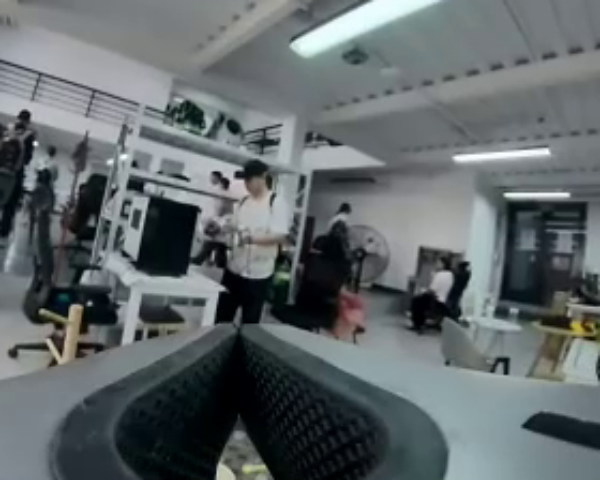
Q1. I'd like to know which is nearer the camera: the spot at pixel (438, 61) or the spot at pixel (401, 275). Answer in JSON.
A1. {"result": "spot at pixel (438, 61)"}

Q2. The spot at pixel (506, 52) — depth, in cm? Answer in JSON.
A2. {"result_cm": 219}

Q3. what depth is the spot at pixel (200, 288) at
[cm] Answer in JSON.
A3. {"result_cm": 181}

